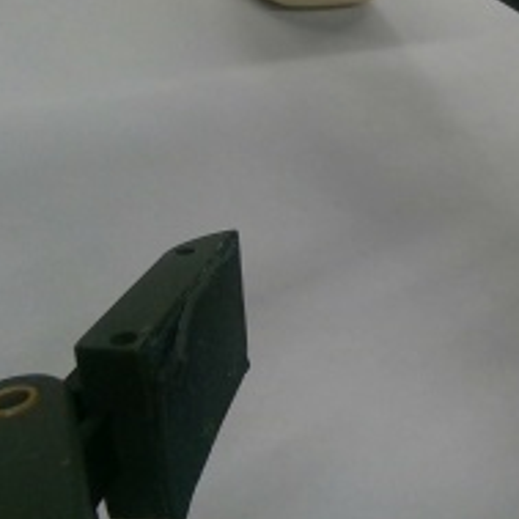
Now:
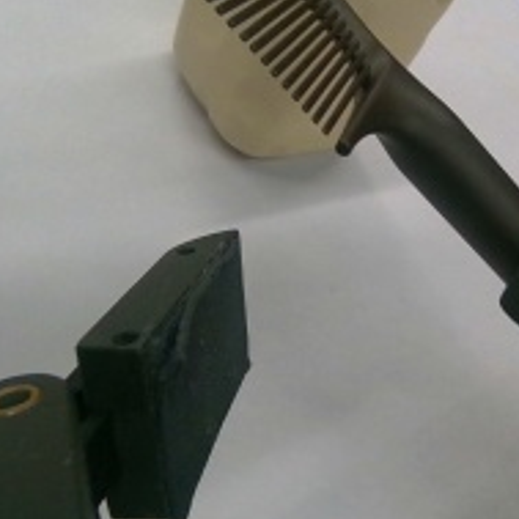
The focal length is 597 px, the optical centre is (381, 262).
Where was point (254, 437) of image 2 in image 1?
[311, 241]
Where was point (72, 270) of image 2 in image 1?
[126, 92]
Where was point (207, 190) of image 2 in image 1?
[243, 34]
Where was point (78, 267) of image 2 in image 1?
[131, 90]
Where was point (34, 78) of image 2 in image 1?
out of view
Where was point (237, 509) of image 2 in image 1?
[303, 297]
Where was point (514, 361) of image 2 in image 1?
out of view
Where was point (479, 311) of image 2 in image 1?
[514, 154]
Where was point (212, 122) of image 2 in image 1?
out of view
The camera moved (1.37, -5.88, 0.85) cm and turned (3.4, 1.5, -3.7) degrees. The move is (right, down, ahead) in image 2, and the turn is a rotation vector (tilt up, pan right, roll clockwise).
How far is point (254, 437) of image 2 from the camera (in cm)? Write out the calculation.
Match in image 1: (311, 241)
Lens distortion: small
With the camera's turn undone = (311, 241) rotated by (-3.4, -1.5, 3.7) degrees = (296, 271)
Shift in y = 271 - 437 = -166 px
Pixels from centre = 271 - 262 = 9 px
Depth = (focal length · move down - pixels from centre · move ahead) / shift = (597 · (-5.88) - 9 · 0.85) / (-166) = (-3510.36 - 7.65) / (-166) = -3518.01 / (-166) = 21.2 cm
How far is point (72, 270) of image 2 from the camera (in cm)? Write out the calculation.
Match in image 1: (126, 92)
Lens distortion: small
With the camera's turn undone = (126, 92) rotated by (-3.4, -1.5, 3.7) degrees = (122, 112)
Shift in y = 112 - 270 = -158 px
Pixels from centre = 112 - 262 = -150 px
Depth = (focal length · move down - pixels from centre · move ahead) / shift = (597 · (-5.88) - (-150) · 0.85) / (-158) = (-3510.36 - (-127.5)) / (-158) = -3382.86 / (-158) = 21.4 cm
